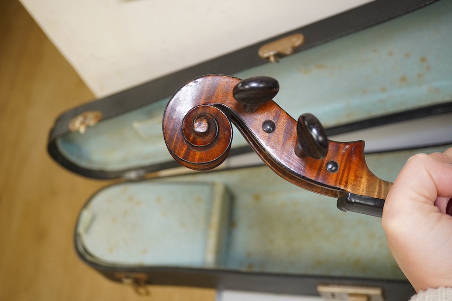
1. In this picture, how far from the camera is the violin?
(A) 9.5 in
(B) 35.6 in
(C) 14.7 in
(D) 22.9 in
(C) 14.7 in
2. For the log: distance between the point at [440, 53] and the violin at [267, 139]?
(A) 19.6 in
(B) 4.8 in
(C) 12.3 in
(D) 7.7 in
(D) 7.7 in
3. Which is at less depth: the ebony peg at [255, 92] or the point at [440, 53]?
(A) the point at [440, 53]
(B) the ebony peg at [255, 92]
(B) the ebony peg at [255, 92]
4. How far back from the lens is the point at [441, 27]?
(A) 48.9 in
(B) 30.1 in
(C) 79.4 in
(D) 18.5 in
(D) 18.5 in
